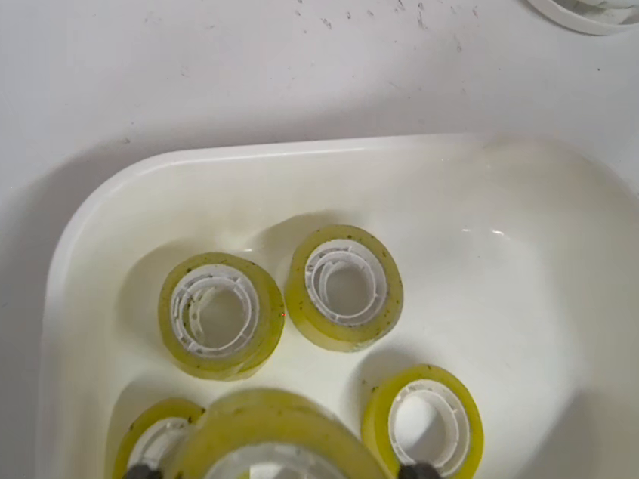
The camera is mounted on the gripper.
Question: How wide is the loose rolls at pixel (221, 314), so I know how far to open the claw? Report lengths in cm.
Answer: 5 cm

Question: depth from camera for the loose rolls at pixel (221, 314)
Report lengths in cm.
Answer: 21 cm

